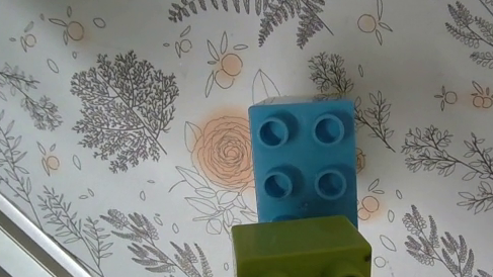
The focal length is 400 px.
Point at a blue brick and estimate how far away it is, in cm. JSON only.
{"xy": [303, 136], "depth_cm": 11.7}
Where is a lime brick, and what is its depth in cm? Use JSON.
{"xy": [303, 269], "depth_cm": 8.8}
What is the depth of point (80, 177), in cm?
21.5
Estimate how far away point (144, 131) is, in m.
0.20
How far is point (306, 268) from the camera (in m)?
0.09
